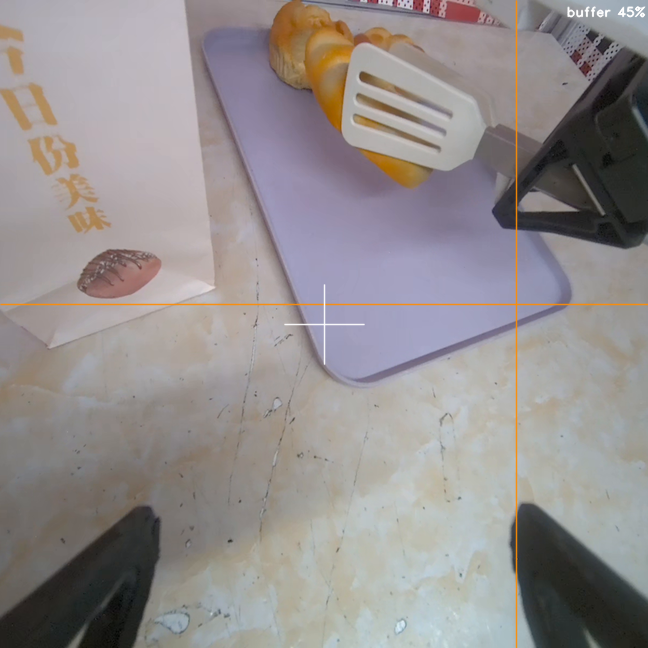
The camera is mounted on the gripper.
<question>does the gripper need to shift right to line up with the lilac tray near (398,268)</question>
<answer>yes</answer>
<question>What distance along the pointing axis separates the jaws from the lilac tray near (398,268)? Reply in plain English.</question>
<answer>10 inches along the approach axis.</answer>
